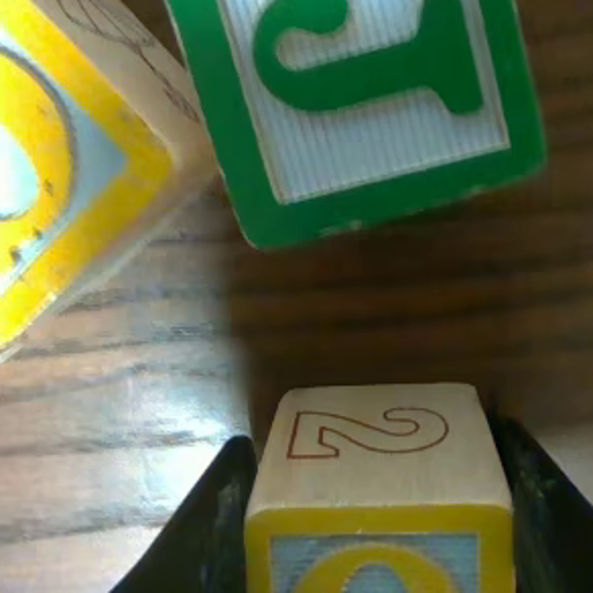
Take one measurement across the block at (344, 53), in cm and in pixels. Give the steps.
Physical size ≈ 3.0 cm
Opposite edges: (199, 92), (515, 8)
Size in pixels = √((515 − 199)² + (92 − 8)²) = 327 px
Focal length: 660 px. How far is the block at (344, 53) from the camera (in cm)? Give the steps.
Depth = focal length × physical size ÷ size in pixels = 660 × 3.0 ÷ 327 = 6.1 cm
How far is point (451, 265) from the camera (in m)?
0.10
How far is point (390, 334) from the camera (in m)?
0.10
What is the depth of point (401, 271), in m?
0.10
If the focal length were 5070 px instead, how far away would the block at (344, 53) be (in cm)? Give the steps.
Depth = focal length × physical size ÷ size in pixels = 5070 × 3.0 ÷ 327 = 46.5 cm
